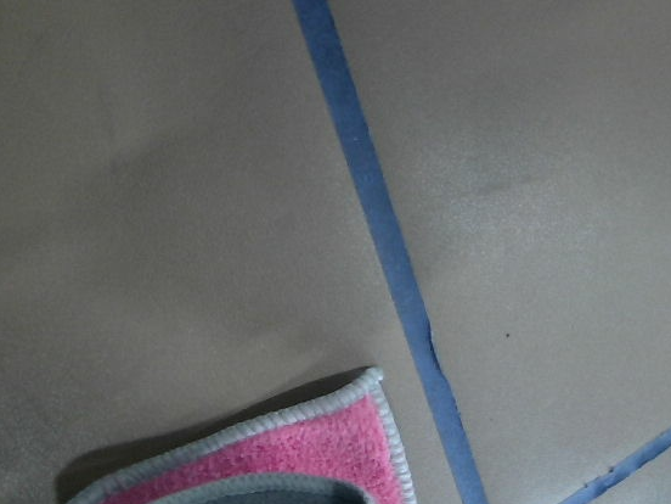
What depth would a depth sensor at the camera report for the point at (477, 458) (centimeters)? A rough figure will do. Digits only.
Answer:
22
Answer this for the image: the point at (658, 275) closer to the camera than the point at (472, 272)?
Answer:
No
Depth to the point at (516, 472), please. Answer in centimeters. A rough figure will do. Digits only.
Answer:
23
Estimate the camera's range to the point at (336, 446). Answer in centimeters. A rough figure will do. Digits only.
Answer:
19
Looking at this photo, would you say the point at (29, 179) is nearer to the camera than the point at (372, 111)?
Answer:
Yes
Give an estimate of the distance between the point at (336, 446) and the point at (658, 275). Answer in centimeters. A rough figure will do. Digits only.
Answer:
15
How far is the point at (477, 458) located from the point at (29, 179) (centimeters)? A rough figure will do. Digits only.
Answer:
18
